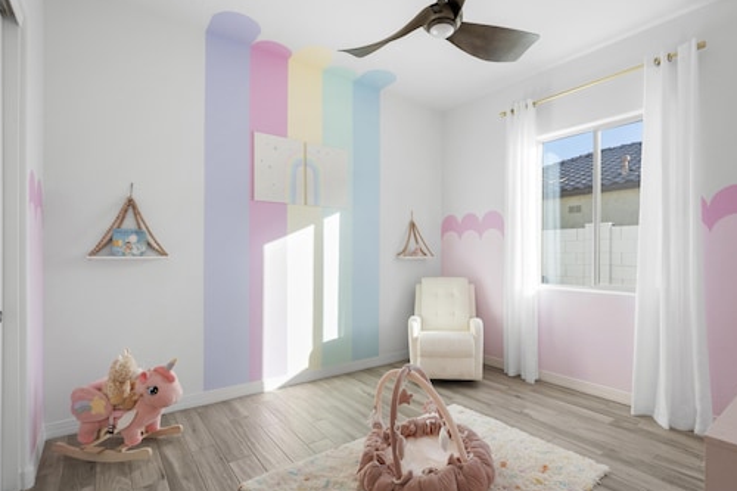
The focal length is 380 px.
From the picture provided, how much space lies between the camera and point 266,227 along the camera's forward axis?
3.16 meters

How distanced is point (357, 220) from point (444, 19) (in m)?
2.08

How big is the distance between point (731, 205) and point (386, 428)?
2.49 meters

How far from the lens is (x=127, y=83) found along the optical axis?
2676 millimetres

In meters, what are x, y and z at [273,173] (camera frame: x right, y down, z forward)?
(-0.76, -0.58, 3.18)

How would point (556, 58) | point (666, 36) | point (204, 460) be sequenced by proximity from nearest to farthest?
point (204, 460) → point (666, 36) → point (556, 58)

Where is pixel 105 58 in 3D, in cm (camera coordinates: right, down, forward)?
(-166, -118, 262)

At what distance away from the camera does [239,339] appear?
300 centimetres

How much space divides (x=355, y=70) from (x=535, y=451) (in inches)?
127

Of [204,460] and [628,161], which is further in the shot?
[628,161]

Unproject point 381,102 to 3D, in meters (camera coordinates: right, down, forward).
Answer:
(0.15, -1.43, 3.84)

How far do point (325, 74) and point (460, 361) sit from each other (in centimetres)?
279

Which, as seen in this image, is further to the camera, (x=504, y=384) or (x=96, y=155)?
(x=504, y=384)

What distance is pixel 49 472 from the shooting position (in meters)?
2.02

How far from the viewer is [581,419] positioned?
2371mm

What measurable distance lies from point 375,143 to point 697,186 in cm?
263

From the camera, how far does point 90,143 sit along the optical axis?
2.54 m

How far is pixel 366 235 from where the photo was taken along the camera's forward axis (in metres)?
3.70

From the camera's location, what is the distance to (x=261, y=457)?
6.85 feet

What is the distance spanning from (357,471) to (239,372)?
1477 mm

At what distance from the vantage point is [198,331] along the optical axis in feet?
9.35

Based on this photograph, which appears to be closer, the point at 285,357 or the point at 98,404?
the point at 98,404

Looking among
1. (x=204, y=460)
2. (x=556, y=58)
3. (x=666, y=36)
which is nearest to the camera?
(x=204, y=460)
